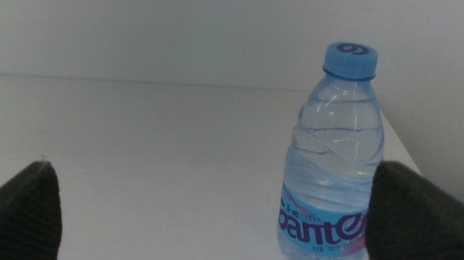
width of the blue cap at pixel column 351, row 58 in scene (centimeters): 3.0
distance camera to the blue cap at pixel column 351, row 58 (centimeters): 30.9
